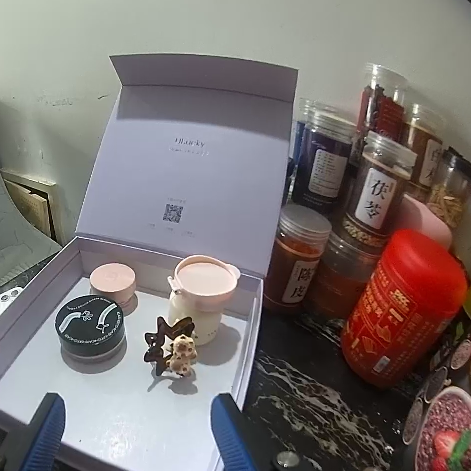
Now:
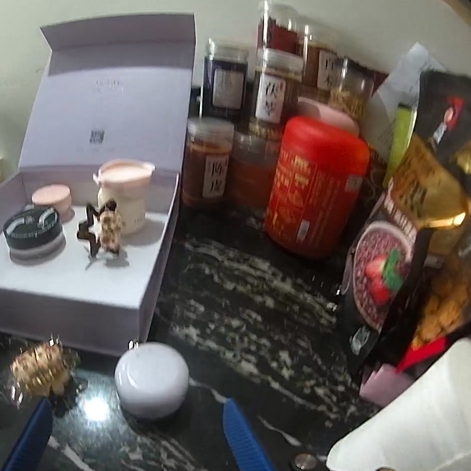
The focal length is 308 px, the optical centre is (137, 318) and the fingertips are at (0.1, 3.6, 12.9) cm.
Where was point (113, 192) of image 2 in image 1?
[189, 303]
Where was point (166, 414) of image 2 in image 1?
out of view
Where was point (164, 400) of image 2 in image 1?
out of view
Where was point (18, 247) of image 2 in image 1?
[73, 350]
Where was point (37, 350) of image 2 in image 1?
out of view
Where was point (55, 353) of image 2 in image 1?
out of view
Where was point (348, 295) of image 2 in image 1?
[410, 449]
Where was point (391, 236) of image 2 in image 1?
[469, 412]
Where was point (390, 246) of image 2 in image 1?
[465, 424]
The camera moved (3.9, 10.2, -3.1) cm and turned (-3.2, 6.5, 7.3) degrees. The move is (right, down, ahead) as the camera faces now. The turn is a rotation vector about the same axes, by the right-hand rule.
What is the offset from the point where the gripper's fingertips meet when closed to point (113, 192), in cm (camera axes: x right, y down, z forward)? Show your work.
In image 1: (189, 303)
Lens distortion: too large to triangulate
Depth ≈ 30.4 cm
Right of the camera ≈ -2.6 cm
Down from the camera ≈ -13.3 cm
Offset = (right, down, depth) - fingertips = (-2.6, -13.3, 30.4) - (0.1, 3.6, 12.9) = (-2.7, -16.9, 17.5) cm
Would closing now pinch that exact spot? no
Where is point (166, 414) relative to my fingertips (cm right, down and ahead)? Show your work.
In image 1: out of view, so can't triangulate
Depth ≈ 19.7 cm
Right of the camera ≈ 1.9 cm
Down from the camera ≈ 6.3 cm
Offset = (right, down, depth) - fingertips = (1.9, 6.3, 19.7) - (0.1, 3.6, 12.9) = (1.8, 2.7, 6.8) cm
Would closing now pinch that exact spot? no
